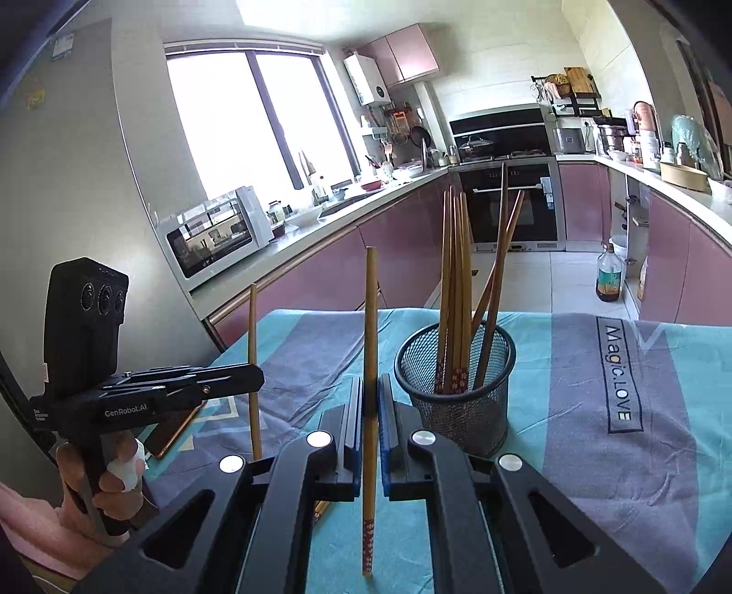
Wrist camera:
<question>Using depth, how far is the spot at (155, 395) from the spot at (580, 298)? Give it in meters. Leave out the unit.</question>
<answer>1.870</answer>
<question>Range to the spot at (155, 395)? Give it in meters. Leave out the unit.</question>
<answer>0.112</answer>
<question>How far does the camera sit from the spot at (580, 298)? Give it in meters. Leave out the unit.</question>
<answer>1.343</answer>
